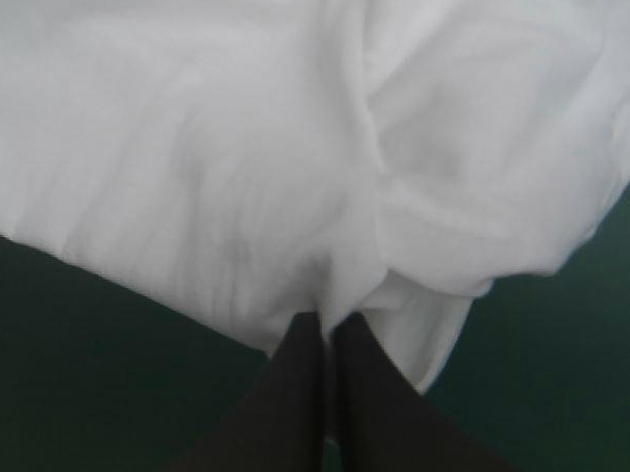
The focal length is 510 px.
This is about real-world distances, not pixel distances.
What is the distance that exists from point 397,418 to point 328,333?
3.3 centimetres

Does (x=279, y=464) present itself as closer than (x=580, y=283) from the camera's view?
Yes

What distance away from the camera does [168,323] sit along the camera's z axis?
24.0cm

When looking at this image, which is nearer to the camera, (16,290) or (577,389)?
(577,389)

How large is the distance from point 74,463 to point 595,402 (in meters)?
0.255

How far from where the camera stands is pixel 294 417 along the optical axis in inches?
3.11

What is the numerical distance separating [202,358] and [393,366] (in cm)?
16.6

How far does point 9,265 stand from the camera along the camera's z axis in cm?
25.0

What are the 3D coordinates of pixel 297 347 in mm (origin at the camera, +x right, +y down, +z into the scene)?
(-3, 22, 100)

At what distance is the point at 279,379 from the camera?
89mm

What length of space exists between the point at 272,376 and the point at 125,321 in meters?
0.176

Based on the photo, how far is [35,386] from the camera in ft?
0.889

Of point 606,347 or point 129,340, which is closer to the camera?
point 606,347

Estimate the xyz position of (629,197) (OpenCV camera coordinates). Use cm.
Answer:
(11.0, -1.4, 18.1)

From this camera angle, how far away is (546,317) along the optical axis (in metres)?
0.200

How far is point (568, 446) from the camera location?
0.694 ft

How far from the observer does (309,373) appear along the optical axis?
0.092m
